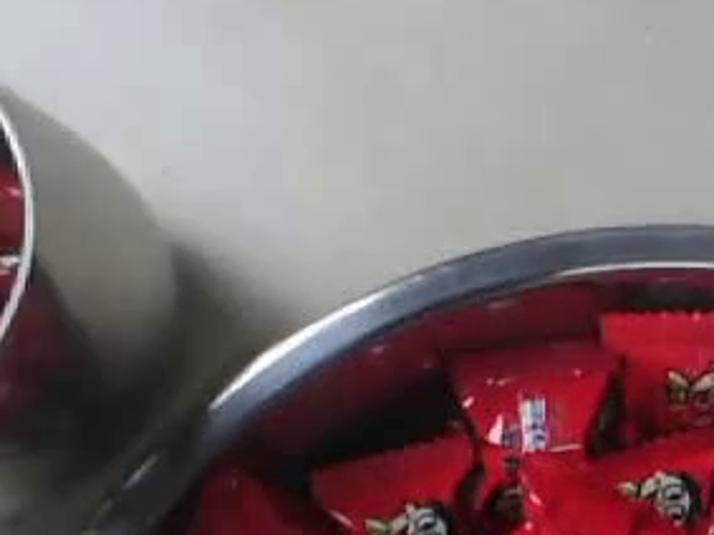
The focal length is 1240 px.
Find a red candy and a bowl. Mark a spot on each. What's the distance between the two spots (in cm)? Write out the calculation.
Red candy: at (690, 359), depth ≈ 21.0 cm
Bowl: at (354, 384), depth ≈ 21.4 cm
Gap in the image plane ≈ 5.7 cm
Depth gap = 21.4 - 21.0 = 0.4 cm
Straight-line distance = √(gap in the image plane² + depth gap²) = √(5.7² + 0.4²) = 5.7 cm
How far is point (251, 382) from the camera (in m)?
0.21
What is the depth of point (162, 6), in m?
0.26
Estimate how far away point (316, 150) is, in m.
0.25
